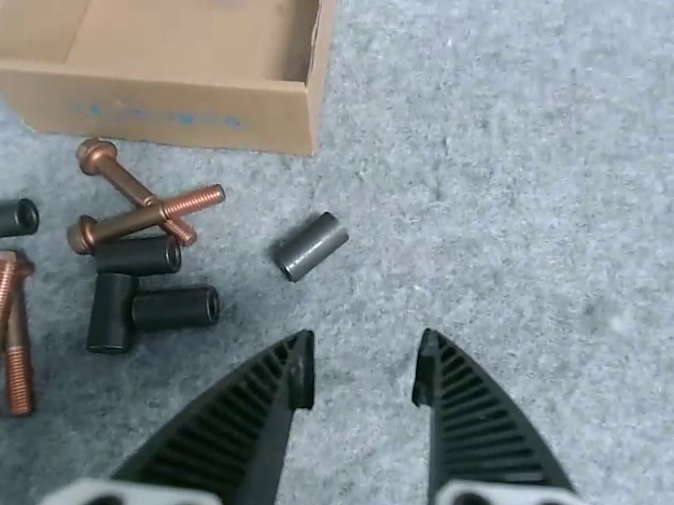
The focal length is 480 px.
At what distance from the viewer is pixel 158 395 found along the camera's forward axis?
0.215m

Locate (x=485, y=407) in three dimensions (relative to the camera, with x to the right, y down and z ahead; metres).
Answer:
(0.030, 0.031, 0.098)

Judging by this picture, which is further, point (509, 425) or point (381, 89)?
point (381, 89)

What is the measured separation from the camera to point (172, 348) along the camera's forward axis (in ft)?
0.730

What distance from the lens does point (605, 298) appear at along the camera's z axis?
0.226 metres

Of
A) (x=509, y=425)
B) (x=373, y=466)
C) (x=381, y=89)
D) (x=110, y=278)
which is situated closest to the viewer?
(x=509, y=425)

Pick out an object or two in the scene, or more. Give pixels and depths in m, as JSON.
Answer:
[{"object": "lone sleeve", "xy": [310, 244], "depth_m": 0.224}]

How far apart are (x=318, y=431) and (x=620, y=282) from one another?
0.516 feet

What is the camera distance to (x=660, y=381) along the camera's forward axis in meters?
0.211

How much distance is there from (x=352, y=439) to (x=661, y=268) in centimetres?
16.8

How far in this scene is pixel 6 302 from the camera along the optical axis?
0.216 m

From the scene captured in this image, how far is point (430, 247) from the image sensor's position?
0.238 metres

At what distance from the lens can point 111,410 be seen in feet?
0.699

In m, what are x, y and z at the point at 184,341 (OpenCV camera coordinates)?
(-0.069, 0.041, 0.223)

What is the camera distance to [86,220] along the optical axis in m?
0.233

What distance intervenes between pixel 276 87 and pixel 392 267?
9.8 centimetres

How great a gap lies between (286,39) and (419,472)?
0.238m

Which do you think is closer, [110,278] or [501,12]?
[110,278]
